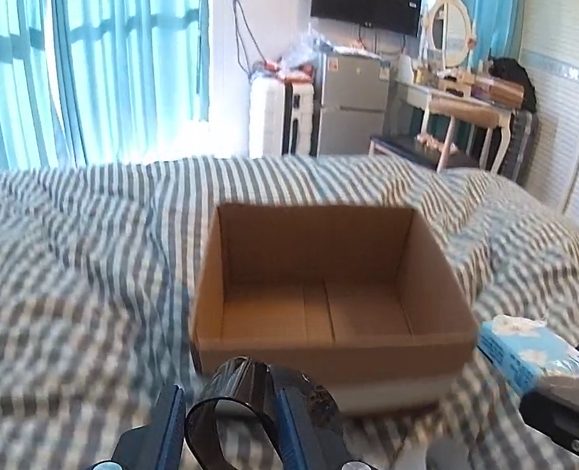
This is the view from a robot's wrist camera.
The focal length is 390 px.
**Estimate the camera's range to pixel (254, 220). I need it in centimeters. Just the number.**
40.9

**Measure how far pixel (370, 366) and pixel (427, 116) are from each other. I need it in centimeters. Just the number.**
212.4

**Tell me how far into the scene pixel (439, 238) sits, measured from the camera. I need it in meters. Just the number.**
0.565

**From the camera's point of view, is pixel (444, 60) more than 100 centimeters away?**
yes

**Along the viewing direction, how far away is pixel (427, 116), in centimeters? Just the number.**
209.8

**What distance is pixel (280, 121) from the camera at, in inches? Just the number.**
78.7

